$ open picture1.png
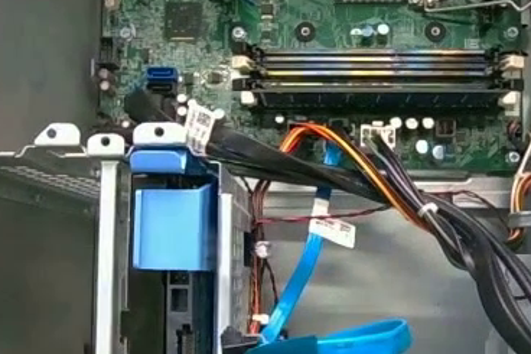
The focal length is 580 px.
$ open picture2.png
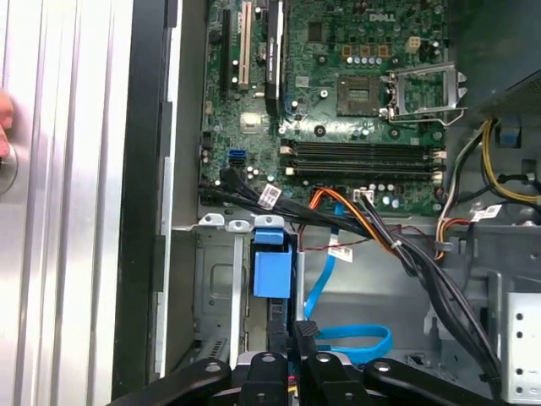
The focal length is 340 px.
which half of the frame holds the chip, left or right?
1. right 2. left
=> 1.
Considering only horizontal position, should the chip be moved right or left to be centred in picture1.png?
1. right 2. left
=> 1.
